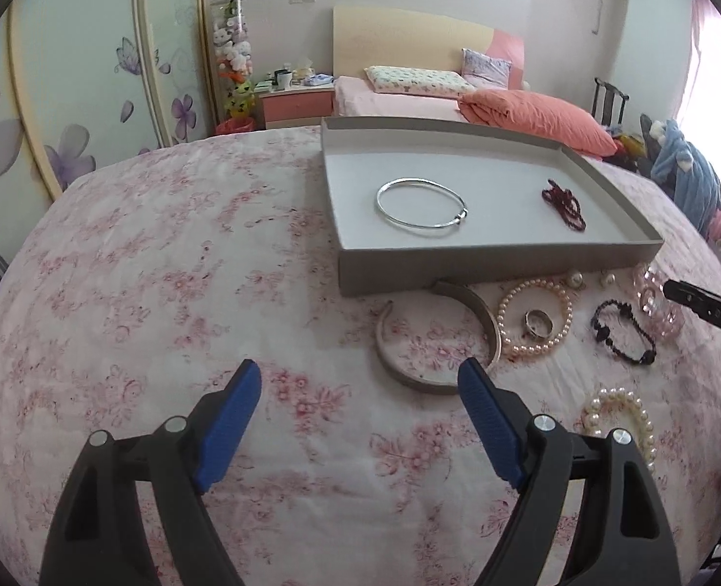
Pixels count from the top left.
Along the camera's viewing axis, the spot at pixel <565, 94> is 183.9 centimeters out.
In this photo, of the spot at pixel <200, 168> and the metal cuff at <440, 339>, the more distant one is the spot at pixel <200, 168>.
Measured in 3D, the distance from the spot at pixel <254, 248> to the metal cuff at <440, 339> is 13.2 centimeters.
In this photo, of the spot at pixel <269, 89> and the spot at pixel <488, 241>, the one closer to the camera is the spot at pixel <488, 241>.
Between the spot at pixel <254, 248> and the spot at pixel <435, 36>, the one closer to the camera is the spot at pixel <254, 248>.
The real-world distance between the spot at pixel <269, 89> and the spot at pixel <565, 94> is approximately 258.2 centimeters.
